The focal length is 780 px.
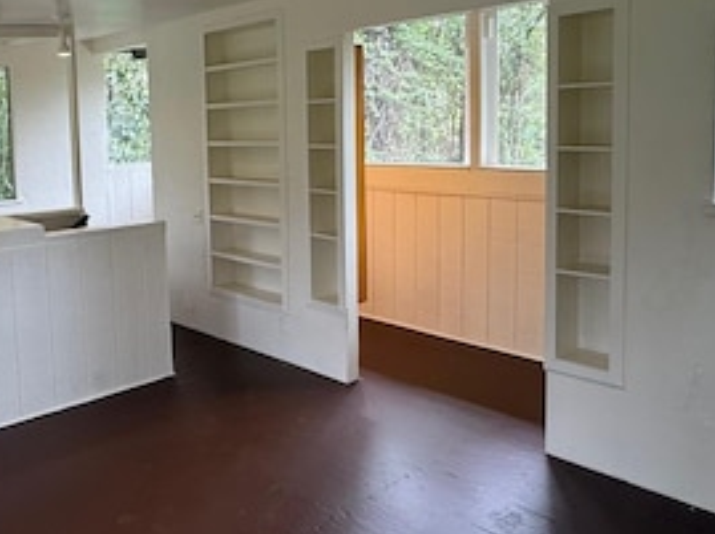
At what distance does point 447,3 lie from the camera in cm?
386

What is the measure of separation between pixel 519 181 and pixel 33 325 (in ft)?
10.1

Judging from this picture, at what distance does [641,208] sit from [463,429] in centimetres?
148

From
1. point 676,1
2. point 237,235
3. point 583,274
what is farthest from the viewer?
point 237,235

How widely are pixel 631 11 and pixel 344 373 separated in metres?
2.57

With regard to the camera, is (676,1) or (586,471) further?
(586,471)

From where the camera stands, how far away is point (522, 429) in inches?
165

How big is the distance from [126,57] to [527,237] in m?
4.19

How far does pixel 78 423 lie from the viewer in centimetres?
415

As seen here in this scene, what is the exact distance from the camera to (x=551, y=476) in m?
3.70

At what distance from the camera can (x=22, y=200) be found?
619cm

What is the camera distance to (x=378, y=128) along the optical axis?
6140 mm

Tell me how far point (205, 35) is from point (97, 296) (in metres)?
2.04

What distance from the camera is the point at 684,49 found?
10.2 feet

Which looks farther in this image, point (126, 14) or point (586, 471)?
point (126, 14)

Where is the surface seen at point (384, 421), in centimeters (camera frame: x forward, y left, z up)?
(426, -11, -79)

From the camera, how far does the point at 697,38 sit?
3077 mm

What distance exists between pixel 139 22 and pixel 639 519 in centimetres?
441

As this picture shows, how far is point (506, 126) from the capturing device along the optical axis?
537cm

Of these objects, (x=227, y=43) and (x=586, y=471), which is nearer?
(x=586, y=471)

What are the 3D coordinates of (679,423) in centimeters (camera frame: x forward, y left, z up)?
(343, -126, -61)

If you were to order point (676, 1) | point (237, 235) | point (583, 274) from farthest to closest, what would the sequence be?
point (237, 235) → point (583, 274) → point (676, 1)

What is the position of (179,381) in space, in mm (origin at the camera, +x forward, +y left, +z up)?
(4824, 1120, -689)
